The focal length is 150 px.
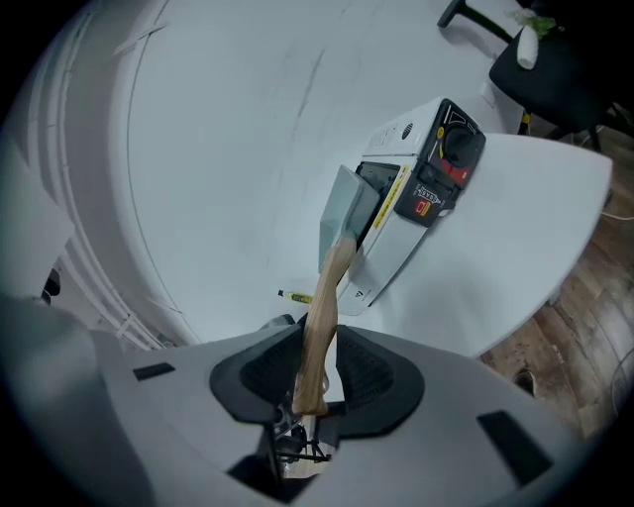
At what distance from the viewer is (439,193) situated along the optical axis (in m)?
0.13

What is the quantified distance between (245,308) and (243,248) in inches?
24.85

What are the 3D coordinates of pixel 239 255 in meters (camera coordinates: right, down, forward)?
(-0.454, 0.007, 0.806)

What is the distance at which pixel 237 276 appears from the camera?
0.91 metres

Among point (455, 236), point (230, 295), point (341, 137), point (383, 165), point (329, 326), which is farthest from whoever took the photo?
point (230, 295)

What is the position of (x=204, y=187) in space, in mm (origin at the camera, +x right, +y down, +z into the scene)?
(-539, -319, 578)

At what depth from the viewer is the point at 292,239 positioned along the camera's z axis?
0.72 metres

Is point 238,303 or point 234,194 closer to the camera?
point 234,194

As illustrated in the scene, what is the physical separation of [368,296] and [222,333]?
2.01 meters

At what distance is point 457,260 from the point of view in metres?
0.13

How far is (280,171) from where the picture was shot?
21.33 inches

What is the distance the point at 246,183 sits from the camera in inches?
22.47

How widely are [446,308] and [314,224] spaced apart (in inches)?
23.53

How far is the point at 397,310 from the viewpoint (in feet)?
0.64

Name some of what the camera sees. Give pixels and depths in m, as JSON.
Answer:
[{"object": "handle", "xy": [322, 318], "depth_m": 0.107}]

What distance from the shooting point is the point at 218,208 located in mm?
639

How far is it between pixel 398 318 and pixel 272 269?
2.500 feet
